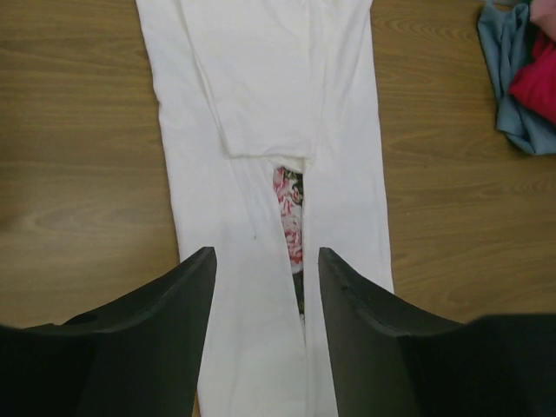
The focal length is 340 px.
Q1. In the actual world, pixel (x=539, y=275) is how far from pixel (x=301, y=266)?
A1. 41.1 centimeters.

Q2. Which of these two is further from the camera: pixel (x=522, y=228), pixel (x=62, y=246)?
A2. Pixel (x=522, y=228).

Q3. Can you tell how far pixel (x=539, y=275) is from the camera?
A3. 53.0 centimeters.

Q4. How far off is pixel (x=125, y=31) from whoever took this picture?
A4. 34.9 centimeters.

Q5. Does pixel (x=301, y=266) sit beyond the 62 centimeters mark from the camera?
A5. No.

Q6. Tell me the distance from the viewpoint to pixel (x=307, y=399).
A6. 38.6 centimeters.

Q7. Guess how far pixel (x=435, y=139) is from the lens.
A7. 47.8 centimeters.

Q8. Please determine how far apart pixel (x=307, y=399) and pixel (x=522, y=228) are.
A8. 41.8 centimeters.

